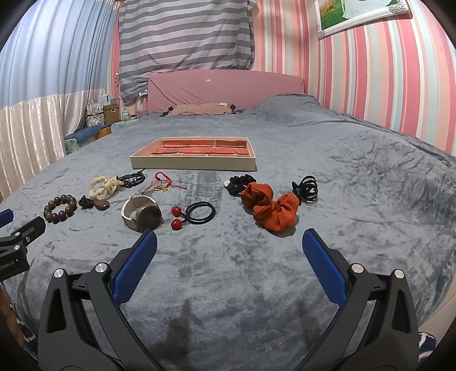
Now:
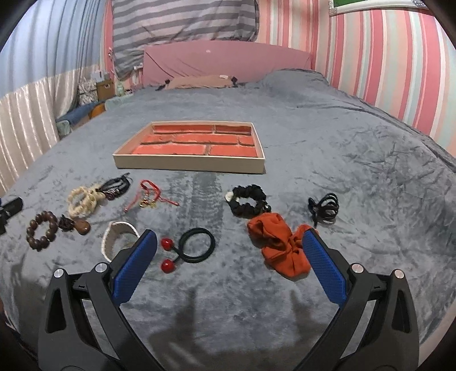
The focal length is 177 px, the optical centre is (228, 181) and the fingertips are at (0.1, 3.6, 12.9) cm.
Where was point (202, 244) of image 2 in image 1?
[205, 213]
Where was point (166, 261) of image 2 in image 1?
[175, 220]
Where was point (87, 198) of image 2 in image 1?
[109, 183]
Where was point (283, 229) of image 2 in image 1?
[266, 186]
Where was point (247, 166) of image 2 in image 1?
[241, 164]
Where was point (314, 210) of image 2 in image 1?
[296, 190]
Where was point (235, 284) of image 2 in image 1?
[231, 235]
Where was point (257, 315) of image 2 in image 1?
[250, 258]
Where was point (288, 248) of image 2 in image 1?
[272, 205]
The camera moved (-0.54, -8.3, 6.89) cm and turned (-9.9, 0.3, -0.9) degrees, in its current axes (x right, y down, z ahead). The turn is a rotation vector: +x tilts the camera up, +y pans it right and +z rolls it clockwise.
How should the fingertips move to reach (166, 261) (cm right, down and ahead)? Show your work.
Same point in image 1: (175, 220)
Lens distortion: too large to triangulate
Estimated depth ≈ 18.5 cm
Right of the camera ≈ -7.3 cm
Down from the camera ≈ 9.5 cm
From the fingertips = (right, down, depth) - fingertips = (-7.3, 9.5, 18.5) - (0.1, 3.6, 12.9) = (-7.4, 5.9, 5.6) cm
Between the fingers? no
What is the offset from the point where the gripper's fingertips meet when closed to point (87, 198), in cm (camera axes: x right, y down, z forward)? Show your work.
Same point in image 1: (109, 183)
Lens distortion: too large to triangulate
Estimated depth ≈ 23.4 cm
Right of the camera ≈ -24.3 cm
Down from the camera ≈ 2.9 cm
From the fingertips = (right, down, depth) - fingertips = (-24.3, 2.9, 23.4) - (0.1, 3.6, 12.9) = (-24.4, -0.7, 10.5) cm
Between the fingers? no
